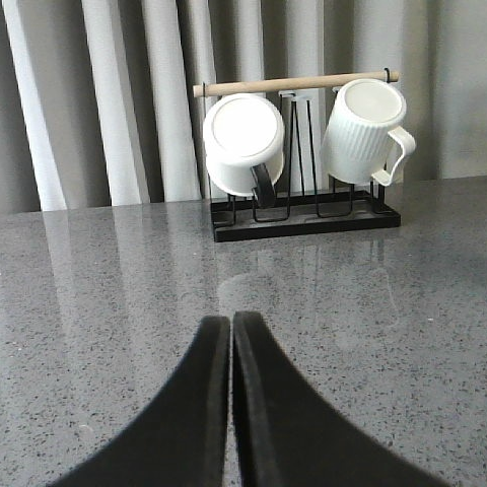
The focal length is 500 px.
**gripper aperture needed for the cup at (364, 129)? Give it in cm.**
9.6 cm.

**Give me the range from the camera to the cup at (364, 129). Give it in cm.**
52.8 cm.

